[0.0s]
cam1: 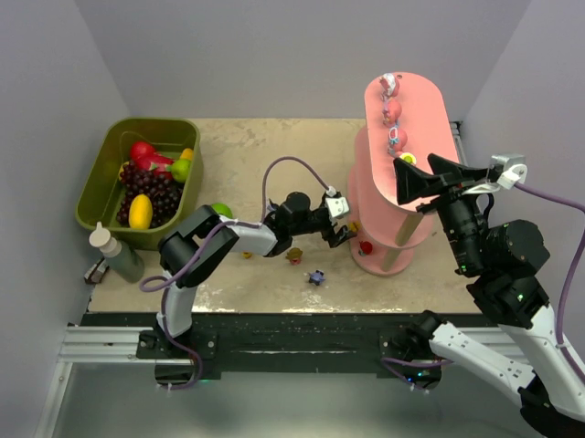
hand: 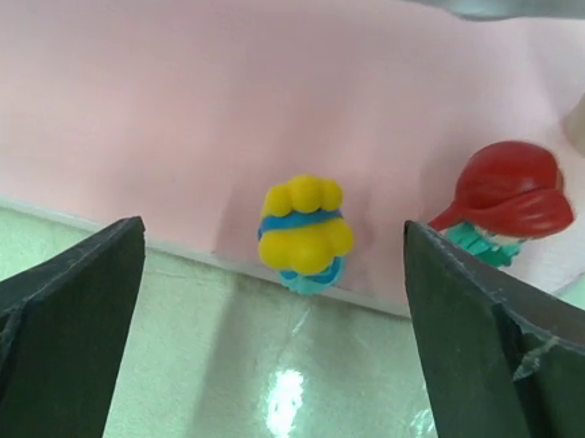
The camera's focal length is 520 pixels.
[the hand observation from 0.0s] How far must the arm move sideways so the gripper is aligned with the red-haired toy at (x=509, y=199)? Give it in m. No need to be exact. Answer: Right: 0.07 m.
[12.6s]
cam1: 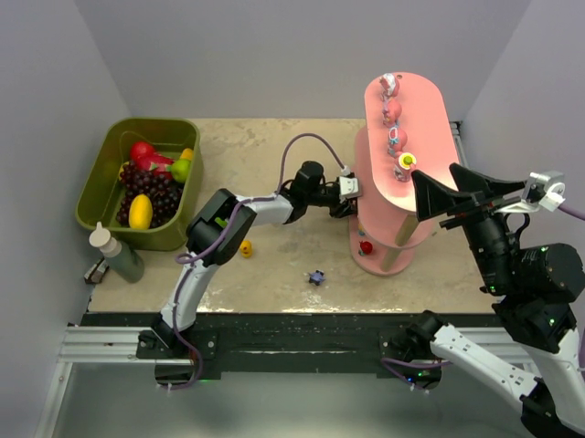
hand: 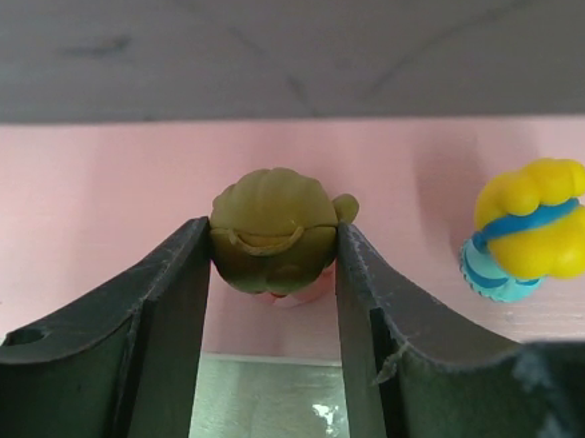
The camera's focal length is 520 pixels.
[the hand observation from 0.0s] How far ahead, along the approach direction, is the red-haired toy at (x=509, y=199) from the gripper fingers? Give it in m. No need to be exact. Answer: Approx. 0.01 m.
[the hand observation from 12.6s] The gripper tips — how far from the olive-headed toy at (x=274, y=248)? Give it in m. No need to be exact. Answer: Approx. 0.02 m.
